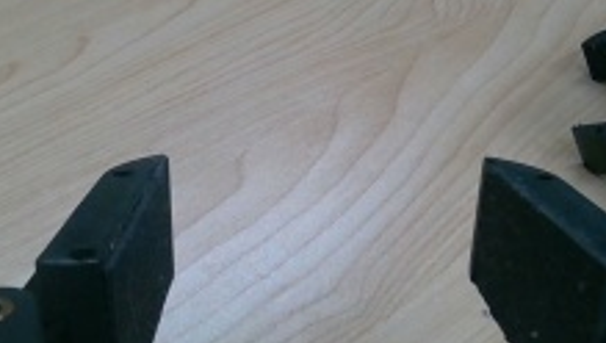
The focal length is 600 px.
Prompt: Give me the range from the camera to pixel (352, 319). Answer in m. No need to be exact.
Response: 0.20 metres

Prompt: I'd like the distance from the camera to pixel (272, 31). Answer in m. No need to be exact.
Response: 0.29 metres

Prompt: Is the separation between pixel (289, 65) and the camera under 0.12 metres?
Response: no

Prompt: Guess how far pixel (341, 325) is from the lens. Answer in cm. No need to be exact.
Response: 20 centimetres

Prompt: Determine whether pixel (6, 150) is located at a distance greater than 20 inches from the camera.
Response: no

